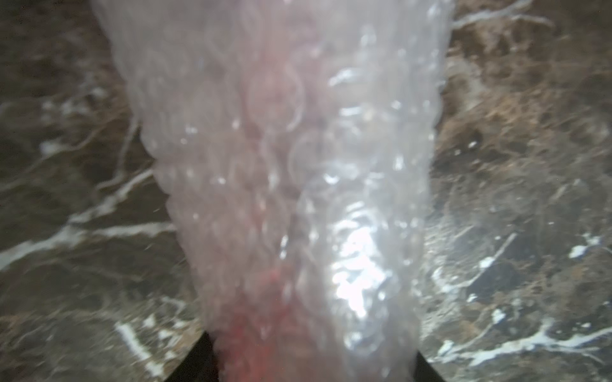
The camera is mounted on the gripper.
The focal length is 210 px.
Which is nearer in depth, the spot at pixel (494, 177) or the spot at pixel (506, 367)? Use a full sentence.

Looking at the spot at pixel (494, 177) and the spot at pixel (506, 367), what sits nearer the lens is the spot at pixel (494, 177).

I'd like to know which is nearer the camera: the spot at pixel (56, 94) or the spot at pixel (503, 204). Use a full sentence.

Of the spot at pixel (56, 94) and the spot at pixel (503, 204), the camera is closer to the spot at pixel (56, 94).

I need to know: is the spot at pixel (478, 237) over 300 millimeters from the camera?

Nope

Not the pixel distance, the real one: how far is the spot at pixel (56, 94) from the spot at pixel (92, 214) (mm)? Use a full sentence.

The actual distance between the spot at pixel (56, 94) and the spot at pixel (92, 214) is close to 53 millimeters.

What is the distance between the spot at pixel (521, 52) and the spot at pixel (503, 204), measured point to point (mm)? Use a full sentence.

The spot at pixel (521, 52) and the spot at pixel (503, 204) sit about 77 millimeters from each other.

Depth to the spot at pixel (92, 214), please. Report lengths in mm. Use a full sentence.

The distance between the camera and the spot at pixel (92, 214) comes out to 106 millimeters.

